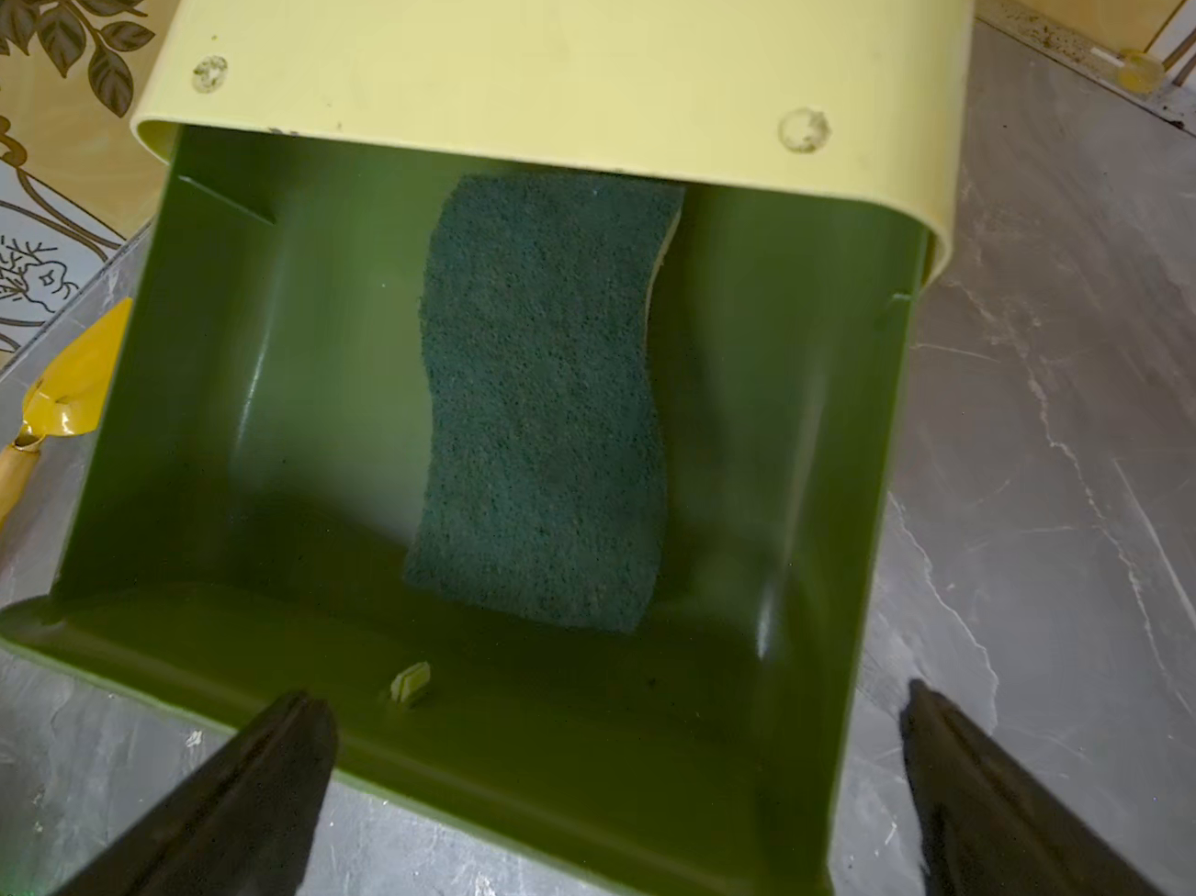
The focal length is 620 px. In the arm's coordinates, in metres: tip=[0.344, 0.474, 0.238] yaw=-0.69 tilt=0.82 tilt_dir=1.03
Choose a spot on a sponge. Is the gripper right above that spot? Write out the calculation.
Sponge: pixel (538, 542)
Spot straight below the gripper: (675, 647)
Error right in the picture: about -0.029 m
Error up in the picture: about 0.032 m
Picture right, in the arm's axes = (cos(yaw), sin(yaw)) = (cos(-0.69), sin(-0.69)) = (0.771, -0.637)
Picture up, in the arm's axes = (-sin(yaw), cos(yaw)) = (0.637, 0.771)
Move = error right * picture right + error up * picture up = -0.029 * (0.771, -0.637) + 0.032 * (0.637, 0.771) = (-0.002, 0.043) m
Target = tip + move = (0.344, 0.474) + (-0.002, 0.043) = (0.342, 0.517) m
Length of the move = sqrt((-0.002)^2 + 0.043^2) = 0.043 m
Lined up (within 0.02 m)? 0.043 >= 0.02, so no
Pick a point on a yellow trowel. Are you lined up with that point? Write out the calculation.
Yellow trowel: pixel (67, 397)
Spot straight below the gripper: (675, 647)
Error right in the picture: about -0.361 m
Error up in the picture: about 0.128 m
Picture right, in the arm's axes = (cos(yaw), sin(yaw)) = (cos(-0.69), sin(-0.69)) = (0.771, -0.637)
Picture up, in the arm's axes = (-sin(yaw), cos(yaw)) = (0.637, 0.771)
Move = error right * picture right + error up * picture up = -0.361 * (0.771, -0.637) + 0.128 * (0.637, 0.771) = (-0.197, 0.329) m
Target = tip + move = (0.344, 0.474) + (-0.197, 0.329) = (0.147, 0.803) m
Length of the move = sqrt((-0.197)^2 + 0.329^2) = 0.383 m
Lined up (within 0.02 m)? 0.383 >= 0.02, so no
